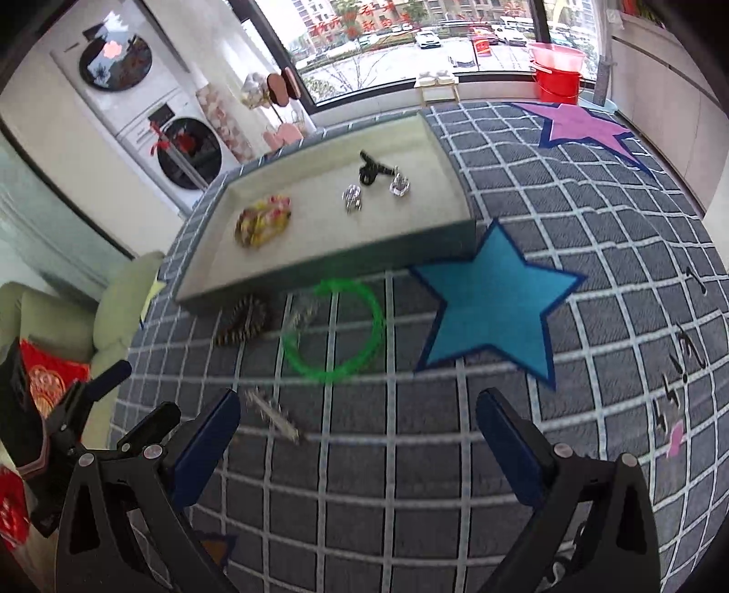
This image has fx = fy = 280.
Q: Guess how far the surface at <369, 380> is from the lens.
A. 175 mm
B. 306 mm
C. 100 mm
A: A
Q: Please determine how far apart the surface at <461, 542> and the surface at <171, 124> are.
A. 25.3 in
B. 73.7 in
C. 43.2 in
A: B
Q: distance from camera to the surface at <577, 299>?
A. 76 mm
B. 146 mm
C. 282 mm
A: B
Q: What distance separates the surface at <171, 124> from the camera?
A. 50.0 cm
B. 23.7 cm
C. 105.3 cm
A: C
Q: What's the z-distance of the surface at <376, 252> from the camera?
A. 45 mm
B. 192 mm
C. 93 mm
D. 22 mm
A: B
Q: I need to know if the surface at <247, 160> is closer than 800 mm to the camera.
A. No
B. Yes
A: A
